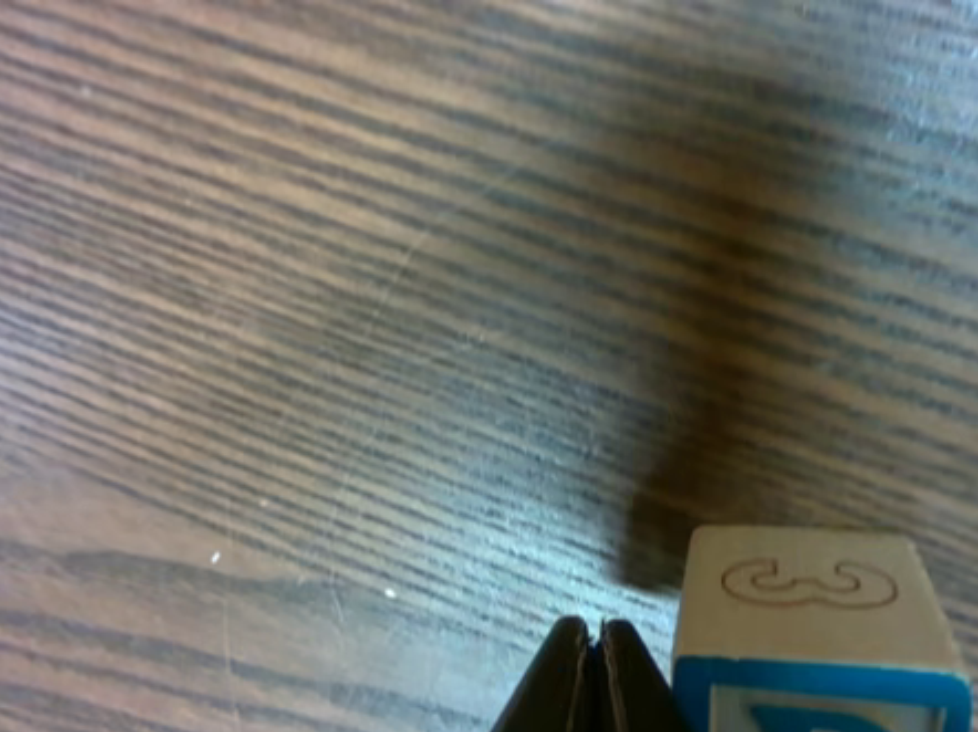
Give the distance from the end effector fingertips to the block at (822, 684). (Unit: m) 0.032
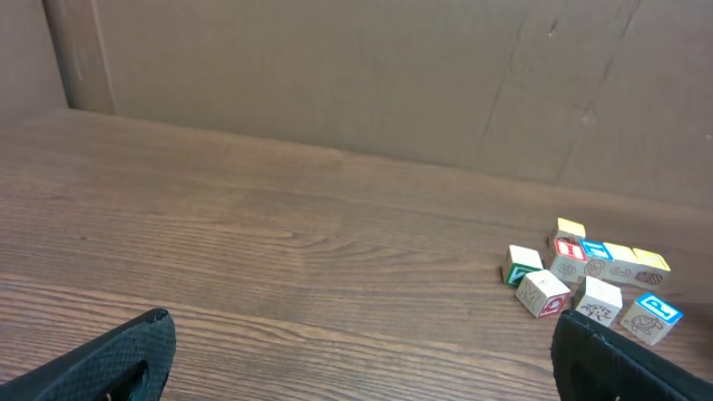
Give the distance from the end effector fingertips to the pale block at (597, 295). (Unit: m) 0.330
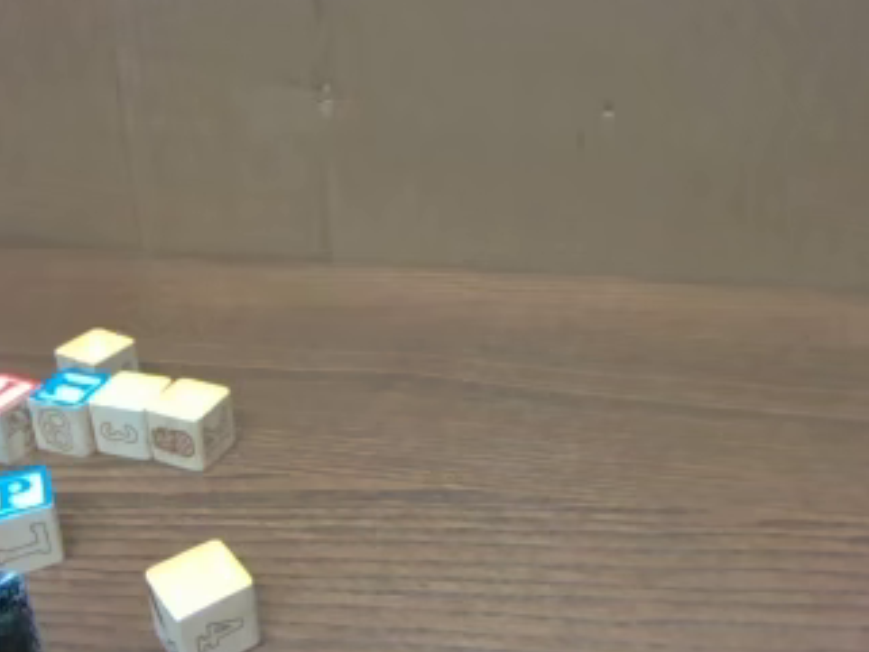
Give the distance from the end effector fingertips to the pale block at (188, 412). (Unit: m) 0.340
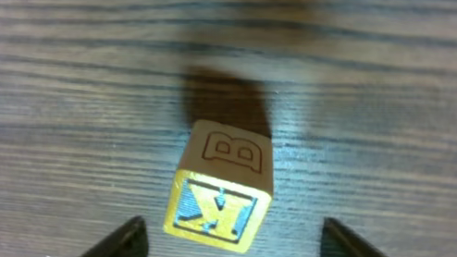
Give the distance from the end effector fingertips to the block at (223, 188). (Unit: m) 0.016
